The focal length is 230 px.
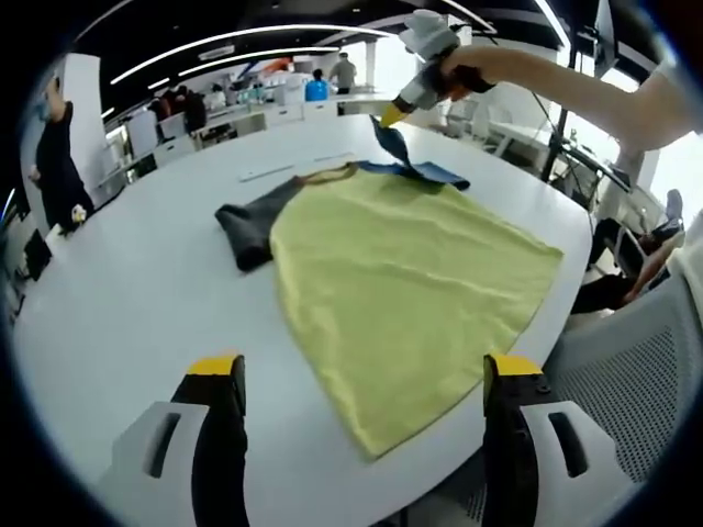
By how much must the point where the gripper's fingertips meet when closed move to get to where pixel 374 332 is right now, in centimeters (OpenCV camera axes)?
(1.4, 1.4, 7.8)

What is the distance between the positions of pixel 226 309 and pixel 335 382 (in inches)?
5.56

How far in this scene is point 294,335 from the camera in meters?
0.20

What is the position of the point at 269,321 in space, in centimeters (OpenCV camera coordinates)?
(-9.0, 5.9, 21.0)

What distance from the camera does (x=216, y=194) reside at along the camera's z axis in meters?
0.41

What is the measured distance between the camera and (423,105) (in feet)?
0.88

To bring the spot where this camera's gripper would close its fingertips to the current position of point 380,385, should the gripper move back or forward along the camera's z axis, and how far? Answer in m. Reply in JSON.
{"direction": "forward", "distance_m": 0.042}

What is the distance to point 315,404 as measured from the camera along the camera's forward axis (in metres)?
0.15

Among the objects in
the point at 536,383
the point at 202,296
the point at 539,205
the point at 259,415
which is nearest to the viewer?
the point at 536,383

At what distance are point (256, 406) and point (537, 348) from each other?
0.27 metres

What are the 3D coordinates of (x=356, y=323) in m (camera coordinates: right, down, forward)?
(-0.005, 0.058, 0.209)

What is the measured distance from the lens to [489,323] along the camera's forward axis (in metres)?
0.20

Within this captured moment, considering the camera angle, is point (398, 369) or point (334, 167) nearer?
point (398, 369)

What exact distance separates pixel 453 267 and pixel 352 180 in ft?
0.84

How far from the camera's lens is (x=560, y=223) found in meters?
0.35

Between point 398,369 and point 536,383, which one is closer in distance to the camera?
point 536,383

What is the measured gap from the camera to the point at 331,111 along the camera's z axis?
2117mm

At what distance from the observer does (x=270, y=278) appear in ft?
0.82

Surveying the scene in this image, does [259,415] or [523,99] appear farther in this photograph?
[523,99]

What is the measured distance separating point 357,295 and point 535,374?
0.18 metres

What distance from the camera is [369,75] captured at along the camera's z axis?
415.1 centimetres

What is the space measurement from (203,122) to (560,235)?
101.37 inches

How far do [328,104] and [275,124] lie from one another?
2.002 ft

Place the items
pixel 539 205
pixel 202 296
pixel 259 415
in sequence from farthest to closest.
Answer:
1. pixel 539 205
2. pixel 202 296
3. pixel 259 415

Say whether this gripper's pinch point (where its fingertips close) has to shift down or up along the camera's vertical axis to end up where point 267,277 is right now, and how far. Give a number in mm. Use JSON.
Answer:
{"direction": "up", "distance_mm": 31}

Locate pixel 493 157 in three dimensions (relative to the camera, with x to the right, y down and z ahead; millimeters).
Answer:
(435, -339, 624)

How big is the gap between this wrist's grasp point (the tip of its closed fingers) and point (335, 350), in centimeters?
7.3
